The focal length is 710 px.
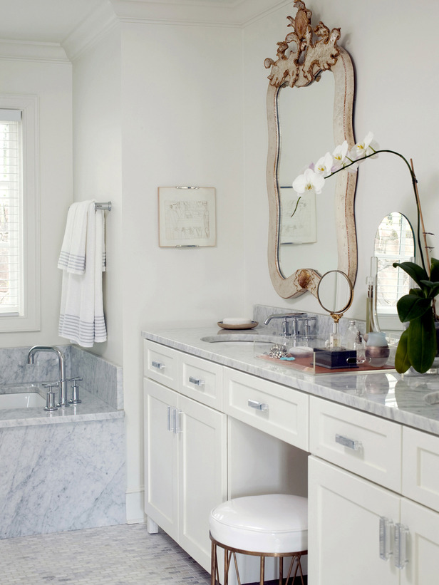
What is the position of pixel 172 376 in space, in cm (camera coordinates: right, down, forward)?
(-20, 35, 298)

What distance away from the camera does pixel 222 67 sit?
355 cm

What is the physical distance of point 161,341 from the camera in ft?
10.3

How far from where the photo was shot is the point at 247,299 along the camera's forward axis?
3.64 metres

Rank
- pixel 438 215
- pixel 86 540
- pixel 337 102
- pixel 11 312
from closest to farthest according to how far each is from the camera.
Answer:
1. pixel 438 215
2. pixel 337 102
3. pixel 86 540
4. pixel 11 312

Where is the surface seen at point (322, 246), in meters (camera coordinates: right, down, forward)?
(0.42, -0.19, 2.92)

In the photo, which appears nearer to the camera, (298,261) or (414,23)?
(414,23)

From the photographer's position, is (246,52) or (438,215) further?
(246,52)

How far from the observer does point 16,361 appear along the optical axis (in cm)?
418

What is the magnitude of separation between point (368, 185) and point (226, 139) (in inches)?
45.5

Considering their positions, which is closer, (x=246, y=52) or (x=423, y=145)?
(x=423, y=145)

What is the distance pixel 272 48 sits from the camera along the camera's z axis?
330cm

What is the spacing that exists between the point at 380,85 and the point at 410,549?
64.9 inches

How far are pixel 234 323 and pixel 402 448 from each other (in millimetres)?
1784

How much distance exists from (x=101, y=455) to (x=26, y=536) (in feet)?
1.62

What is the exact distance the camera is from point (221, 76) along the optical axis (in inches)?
140

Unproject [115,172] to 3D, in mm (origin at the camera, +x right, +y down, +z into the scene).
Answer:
(-513, -596, 3502)

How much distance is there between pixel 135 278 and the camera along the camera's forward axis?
11.3 feet

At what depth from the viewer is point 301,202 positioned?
10.1ft

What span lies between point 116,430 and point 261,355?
1277 mm

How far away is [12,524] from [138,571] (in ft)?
2.46

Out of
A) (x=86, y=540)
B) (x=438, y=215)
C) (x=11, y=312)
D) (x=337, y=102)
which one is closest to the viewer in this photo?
(x=438, y=215)

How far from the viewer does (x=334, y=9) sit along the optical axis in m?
2.83
